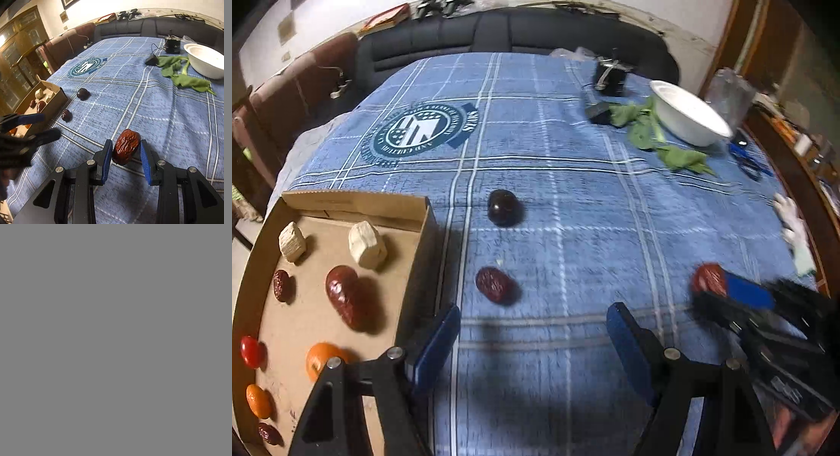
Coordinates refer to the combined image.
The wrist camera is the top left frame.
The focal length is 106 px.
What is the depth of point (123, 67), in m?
0.270
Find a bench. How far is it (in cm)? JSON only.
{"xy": [160, 107], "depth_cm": 16.9}
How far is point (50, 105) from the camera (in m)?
0.194
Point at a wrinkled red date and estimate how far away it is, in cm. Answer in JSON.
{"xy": [126, 146], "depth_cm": 10.9}
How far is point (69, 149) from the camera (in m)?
0.156
